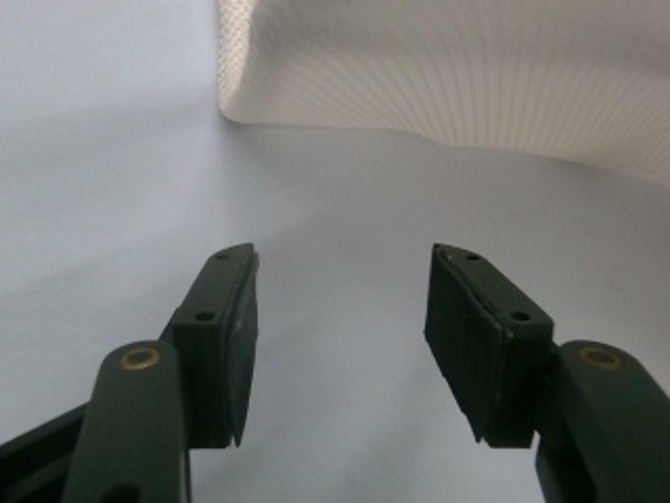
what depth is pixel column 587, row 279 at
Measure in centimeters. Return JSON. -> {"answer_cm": 22}
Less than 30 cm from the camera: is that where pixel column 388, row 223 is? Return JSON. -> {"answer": true}
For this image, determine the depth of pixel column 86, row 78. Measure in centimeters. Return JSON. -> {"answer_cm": 18}
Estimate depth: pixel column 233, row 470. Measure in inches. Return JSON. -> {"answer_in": 5}
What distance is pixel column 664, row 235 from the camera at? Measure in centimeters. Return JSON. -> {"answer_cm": 26}
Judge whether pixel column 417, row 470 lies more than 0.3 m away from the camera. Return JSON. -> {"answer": false}
